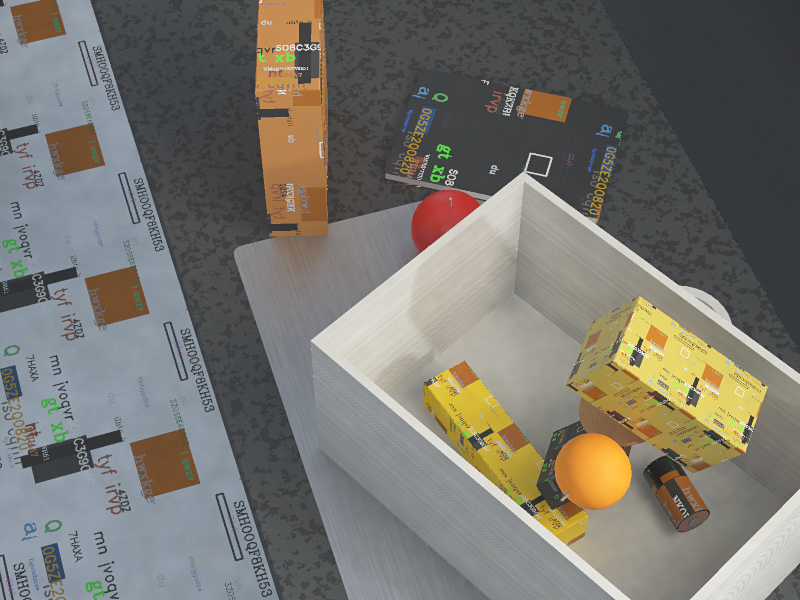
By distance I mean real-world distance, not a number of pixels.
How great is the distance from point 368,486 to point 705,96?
29.34 inches

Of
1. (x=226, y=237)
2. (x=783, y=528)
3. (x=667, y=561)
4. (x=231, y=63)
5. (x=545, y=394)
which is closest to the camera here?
(x=783, y=528)

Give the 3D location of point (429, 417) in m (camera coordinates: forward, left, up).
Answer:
(1.571, -0.027, -0.108)

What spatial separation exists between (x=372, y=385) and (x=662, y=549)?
30.7 cm

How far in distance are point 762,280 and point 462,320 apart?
0.530 metres

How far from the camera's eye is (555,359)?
160.9cm

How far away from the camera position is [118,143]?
301.6 cm

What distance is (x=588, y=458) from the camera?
137.6cm

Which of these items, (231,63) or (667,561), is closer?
(667,561)

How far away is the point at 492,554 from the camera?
1.403m

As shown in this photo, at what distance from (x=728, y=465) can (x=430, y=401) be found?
27.4cm

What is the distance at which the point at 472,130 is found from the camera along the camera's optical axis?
176.7cm

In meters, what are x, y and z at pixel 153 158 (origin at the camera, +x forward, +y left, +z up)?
(1.761, 0.253, 0.146)

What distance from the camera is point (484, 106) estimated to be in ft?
5.864

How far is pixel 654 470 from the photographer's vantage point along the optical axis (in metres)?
1.504

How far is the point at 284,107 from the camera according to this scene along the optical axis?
1548 mm

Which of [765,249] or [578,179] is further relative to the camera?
[765,249]
